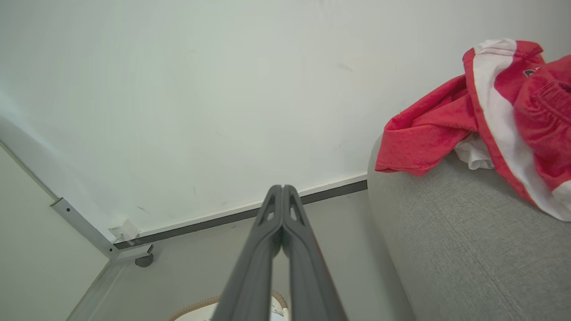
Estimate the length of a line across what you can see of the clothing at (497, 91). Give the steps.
Physical size: about 13.6 cm
Endpoints: (477, 168), (511, 39)
Size in pixels = sqrt((511 - 477)^2 + (168 - 39)^2) = 133 px
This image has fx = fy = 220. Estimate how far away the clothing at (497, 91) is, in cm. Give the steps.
Depth = focal length * physical size / size in pixels = 220 * 13.6 / 133 = 22.5 cm
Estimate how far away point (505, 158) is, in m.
0.20
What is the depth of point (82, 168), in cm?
79.5
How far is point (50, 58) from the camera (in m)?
0.59
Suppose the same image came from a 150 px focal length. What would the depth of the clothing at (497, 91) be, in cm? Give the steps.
Depth = focal length * physical size / size in pixels = 150 * 13.6 / 133 = 15.3 cm
